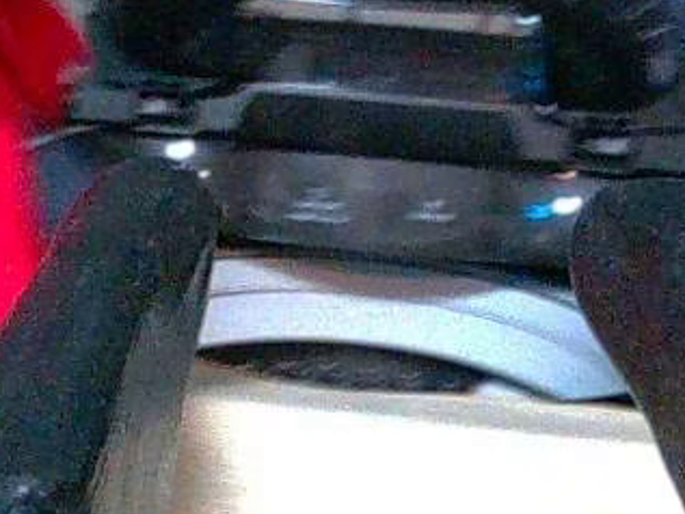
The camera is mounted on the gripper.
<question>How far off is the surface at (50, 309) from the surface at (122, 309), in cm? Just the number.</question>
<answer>0.6</answer>
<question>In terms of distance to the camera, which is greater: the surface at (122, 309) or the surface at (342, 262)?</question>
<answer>surface at (342, 262)</answer>
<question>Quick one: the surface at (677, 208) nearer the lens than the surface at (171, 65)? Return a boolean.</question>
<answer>True</answer>
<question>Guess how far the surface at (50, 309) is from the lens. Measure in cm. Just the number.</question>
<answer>7.0</answer>
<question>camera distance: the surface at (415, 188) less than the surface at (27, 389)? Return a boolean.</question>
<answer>False</answer>
